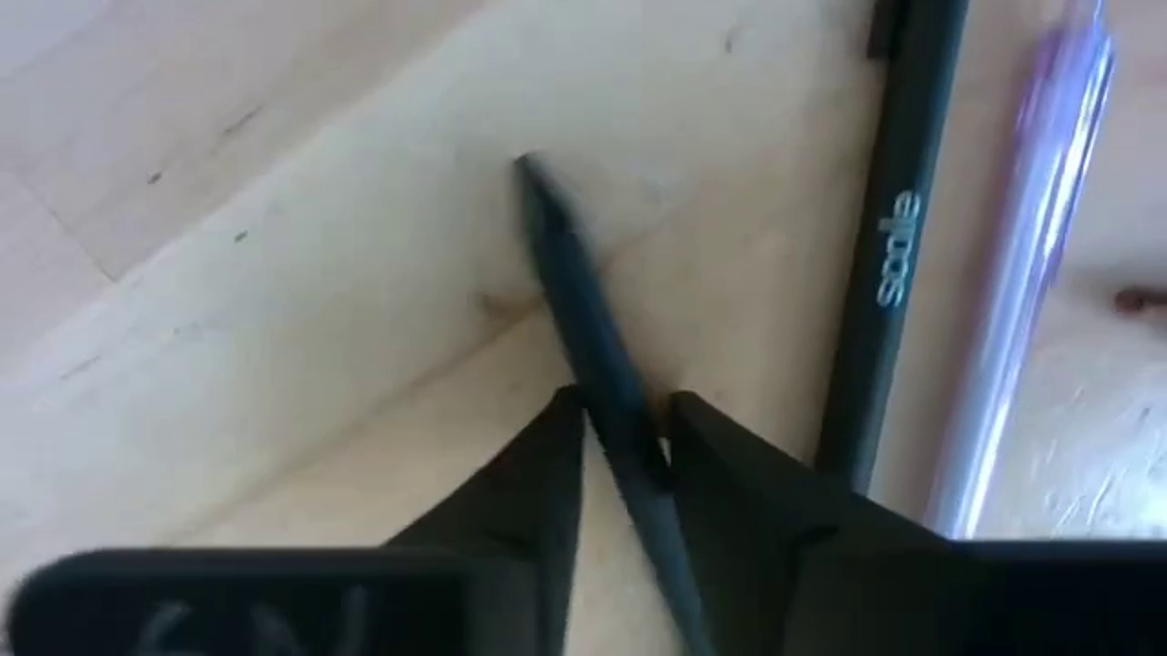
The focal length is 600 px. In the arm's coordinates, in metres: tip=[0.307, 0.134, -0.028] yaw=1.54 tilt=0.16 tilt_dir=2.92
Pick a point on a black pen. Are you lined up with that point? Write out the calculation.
Black pen: at (896, 256)
Going straight down, the gripper lands at: (637, 425)
Gap right in the image ≈ 0.032 m
Gap up in the image ≈ 0.033 m
Image right, in the arm's axes = (cos(yaw), sin(yaw)) = (cos(1.54), sin(1.54)) = (0.031, 1.000)
Image up, in the arm's axes = (-sin(yaw), cos(yaw)) = (-1.000, 0.031)
Move = gap right × image right + gap up × image up = 0.032 × (0.031, 1.000) + 0.033 × (-1.000, 0.031) = (-0.032, 0.033) m
Target = tip + move = (0.307, 0.134) + (-0.032, 0.033) = (0.275, 0.167) m
Length of the move = √((-0.032)² + 0.033²) = 0.046 m
Lined up (within 0.02 m)? 0.046 ≥ 0.02, so no
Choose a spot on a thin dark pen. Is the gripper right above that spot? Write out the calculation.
Thin dark pen: at (575, 312)
Going straight down, the gripper lands at: (637, 425)
Gap right in the image ≈ -0.012 m
Gap up in the image ≈ 0.026 m
Image right, in the arm's axes = (cos(yaw), sin(yaw)) = (cos(1.54), sin(1.54)) = (0.031, 1.000)
Image up, in the arm's axes = (-sin(yaw), cos(yaw)) = (-1.000, 0.031)
Move = gap right × image right + gap up × image up = -0.012 × (0.031, 1.000) + 0.026 × (-1.000, 0.031) = (-0.026, -0.011) m
Target = tip + move = (0.307, 0.134) + (-0.026, -0.011) = (0.281, 0.123) m
Length of the move = √((-0.026)² + (-0.011)²) = 0.028 m
Lined up (within 0.02 m)? 0.028 ≥ 0.02, so no
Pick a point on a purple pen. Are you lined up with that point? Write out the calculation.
Purple pen: at (1031, 237)
Going straight down, the gripper lands at: (637, 425)
Gap right in the image ≈ 0.051 m
Gap up in the image ≈ 0.036 m
Image right, in the arm's axes = (cos(yaw), sin(yaw)) = (cos(1.54), sin(1.54)) = (0.031, 1.000)
Image up, in the arm's axes = (-sin(yaw), cos(yaw)) = (-1.000, 0.031)
Move = gap right × image right + gap up × image up = 0.051 × (0.031, 1.000) + 0.036 × (-1.000, 0.031) = (-0.034, 0.052) m
Target = tip + move = (0.307, 0.134) + (-0.034, 0.052) = (0.273, 0.186) m
Length of the move = √((-0.034)² + 0.052²) = 0.062 m
Lined up (within 0.02 m)? 0.062 ≥ 0.02, so no
